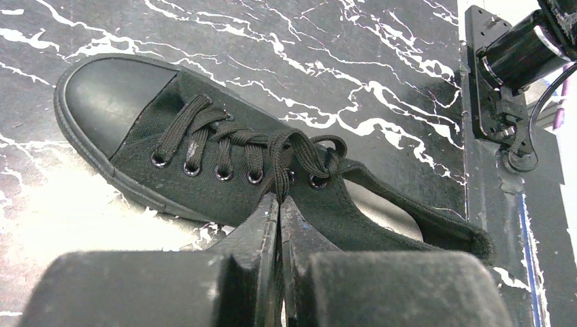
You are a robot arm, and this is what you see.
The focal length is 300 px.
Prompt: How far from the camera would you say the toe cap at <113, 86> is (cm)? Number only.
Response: 15.1

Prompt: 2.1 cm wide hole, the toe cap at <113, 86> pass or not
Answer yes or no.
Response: no

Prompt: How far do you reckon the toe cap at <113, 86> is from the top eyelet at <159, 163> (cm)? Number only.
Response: 4.7

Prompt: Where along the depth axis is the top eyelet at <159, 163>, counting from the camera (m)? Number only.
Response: 0.150

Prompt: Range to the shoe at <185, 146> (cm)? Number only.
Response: 15.2

